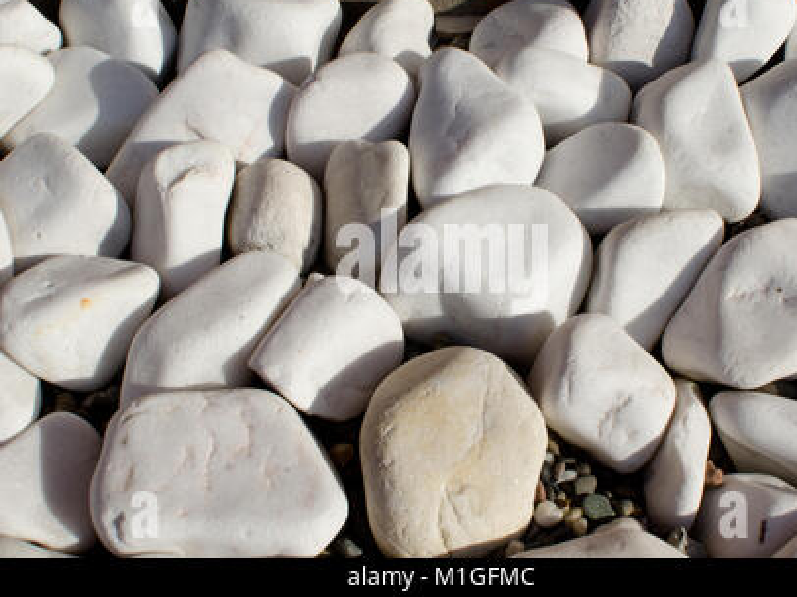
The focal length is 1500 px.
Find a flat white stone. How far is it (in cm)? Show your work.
Position in the image: (214, 478)
Endpoints: (97, 470), (342, 489)
Span in pixels = √((342 − 97)² + (489 − 470)²) = 246 px
True span ≈ 9.0 cm
Distance from the camera = focal length × true span ÷ span in pixels = 1500 × 9.0 ÷ 246 = 54.9 cm
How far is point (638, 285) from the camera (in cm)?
61.9
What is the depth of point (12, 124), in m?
0.69
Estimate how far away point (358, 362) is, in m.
0.60
